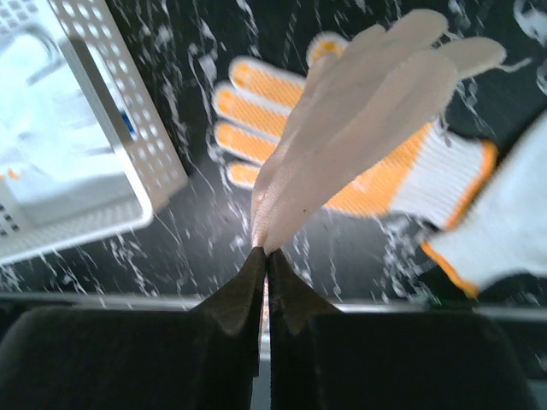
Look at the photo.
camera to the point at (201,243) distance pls 383 mm.
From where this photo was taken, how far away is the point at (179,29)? 287 mm.
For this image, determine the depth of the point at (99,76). 245 mm.
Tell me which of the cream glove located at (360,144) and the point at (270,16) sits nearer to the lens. The cream glove located at (360,144).
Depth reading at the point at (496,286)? 306 mm.
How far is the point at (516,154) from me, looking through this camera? 245 mm.
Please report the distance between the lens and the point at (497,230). 270 mm.
